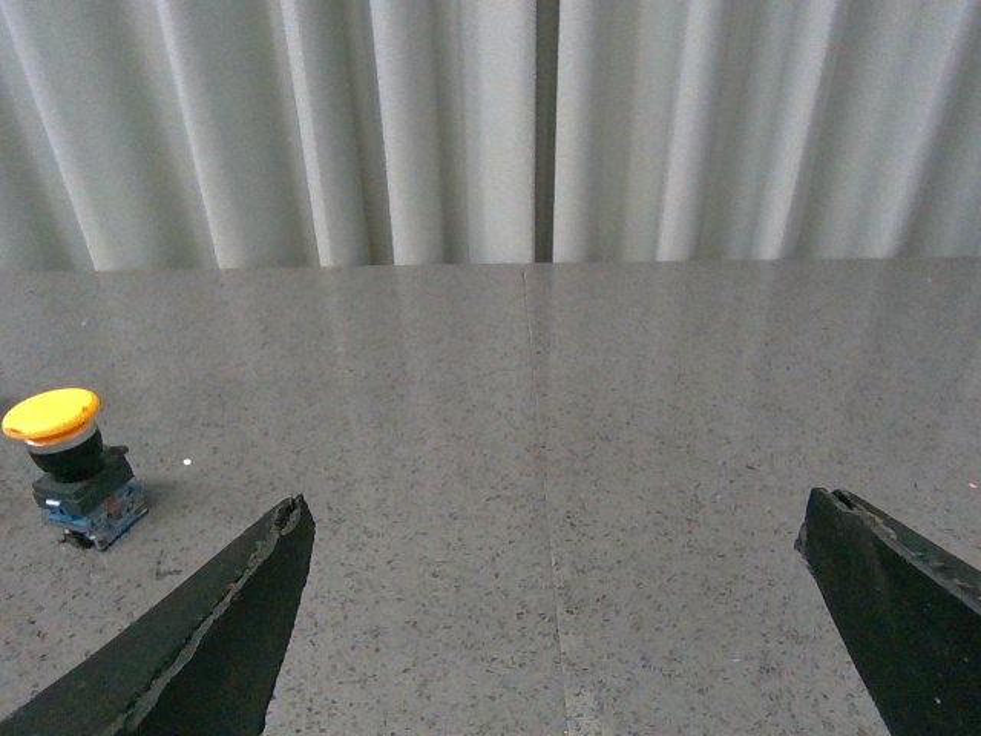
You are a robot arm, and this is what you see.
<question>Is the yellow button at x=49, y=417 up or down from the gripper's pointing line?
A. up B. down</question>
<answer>B</answer>
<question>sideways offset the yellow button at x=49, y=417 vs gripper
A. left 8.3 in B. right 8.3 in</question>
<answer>A</answer>
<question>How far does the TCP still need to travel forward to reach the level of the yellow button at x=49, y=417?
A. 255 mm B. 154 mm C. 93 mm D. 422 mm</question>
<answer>B</answer>
